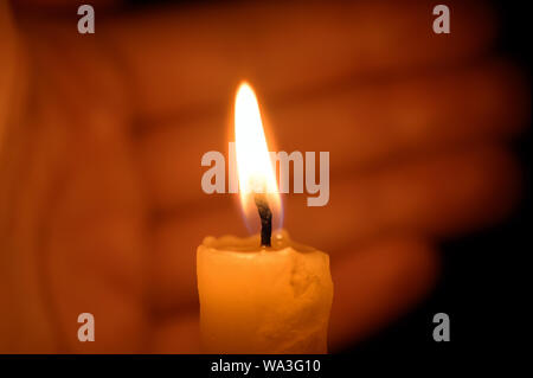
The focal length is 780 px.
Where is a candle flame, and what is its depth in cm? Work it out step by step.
Position in the image: (254, 157)
Edges: (242, 83), (277, 225)
Apparent span = sqrt((277 - 242)^2 + (225 - 83)^2) = 146 px
Actual span: about 2.4 cm
Depth = focal length * actual span / apparent span = 780 * 2.4 / 146 = 12.8 cm
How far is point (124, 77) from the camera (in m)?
0.177
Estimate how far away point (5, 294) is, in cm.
14.4
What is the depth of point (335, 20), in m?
0.186
